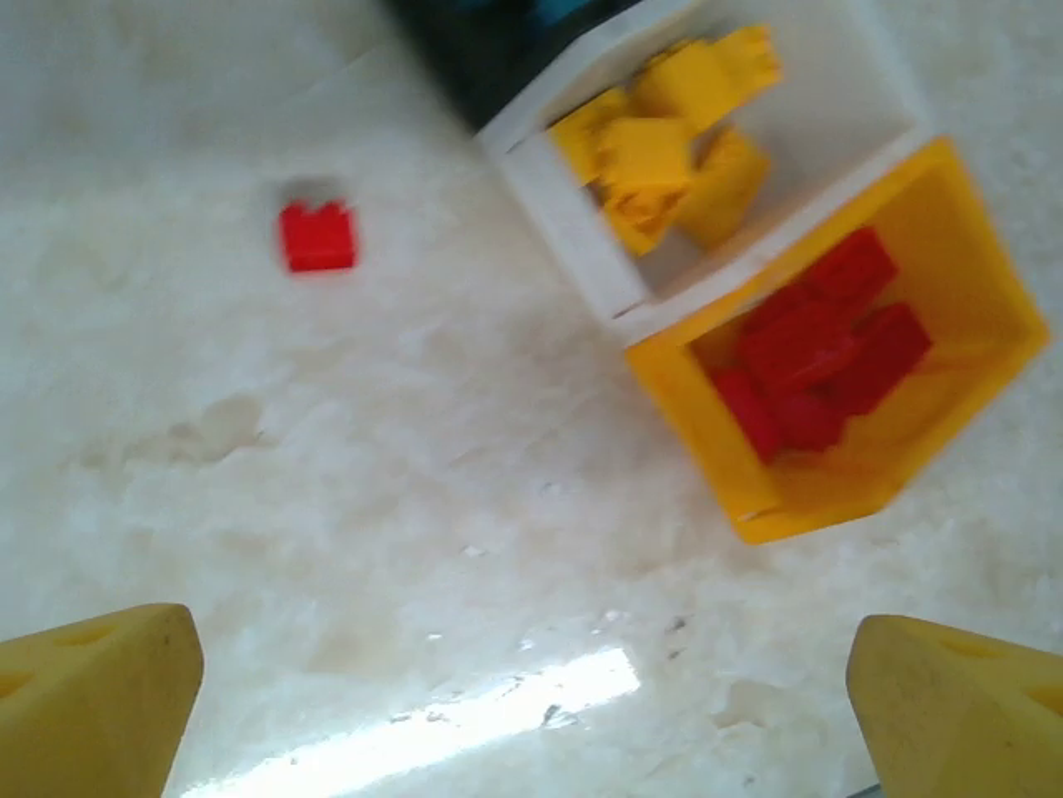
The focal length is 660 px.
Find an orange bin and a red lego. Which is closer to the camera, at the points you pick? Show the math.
Orange bin: at (957, 281), depth ≈ 33.8 cm
Red lego: at (319, 240), depth ≈ 27.6 cm
Comparison: 27.6 < 33.8
Answer: red lego
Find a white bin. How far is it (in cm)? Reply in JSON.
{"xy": [842, 117], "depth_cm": 33.2}
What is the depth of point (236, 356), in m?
0.295
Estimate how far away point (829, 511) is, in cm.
30.3
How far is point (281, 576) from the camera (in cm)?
29.8
